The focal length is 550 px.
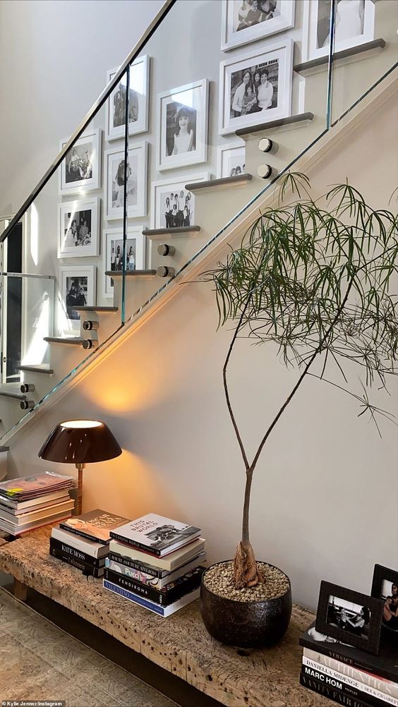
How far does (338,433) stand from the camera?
75.5 inches

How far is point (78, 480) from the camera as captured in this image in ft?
8.55

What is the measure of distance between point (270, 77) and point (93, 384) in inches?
61.3

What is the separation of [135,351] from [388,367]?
3.75ft

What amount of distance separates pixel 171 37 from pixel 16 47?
2.55 metres

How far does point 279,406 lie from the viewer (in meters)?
2.05

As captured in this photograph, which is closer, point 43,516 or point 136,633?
point 136,633

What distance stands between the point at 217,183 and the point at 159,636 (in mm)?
1528

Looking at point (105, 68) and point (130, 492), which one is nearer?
point (130, 492)

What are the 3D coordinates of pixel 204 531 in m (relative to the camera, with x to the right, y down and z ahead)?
(0.02, 0.74, 2.30)

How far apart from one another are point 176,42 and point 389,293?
1.20 m

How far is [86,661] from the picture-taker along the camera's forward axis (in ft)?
6.43

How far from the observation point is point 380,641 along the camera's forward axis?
157cm

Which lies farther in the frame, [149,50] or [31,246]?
[31,246]

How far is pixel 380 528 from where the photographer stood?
1836mm

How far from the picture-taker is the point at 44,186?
2.73 m

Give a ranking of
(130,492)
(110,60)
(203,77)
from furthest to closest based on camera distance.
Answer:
(110,60)
(130,492)
(203,77)

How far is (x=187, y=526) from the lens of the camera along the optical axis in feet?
6.95

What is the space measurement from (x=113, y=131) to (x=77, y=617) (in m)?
2.02

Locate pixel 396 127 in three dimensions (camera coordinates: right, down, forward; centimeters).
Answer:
(63, -72, 178)

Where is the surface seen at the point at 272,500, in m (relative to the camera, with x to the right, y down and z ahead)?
(0.28, 0.56, 2.09)

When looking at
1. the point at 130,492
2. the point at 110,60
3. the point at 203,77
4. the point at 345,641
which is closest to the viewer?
the point at 345,641

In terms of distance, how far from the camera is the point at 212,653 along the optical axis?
1661mm
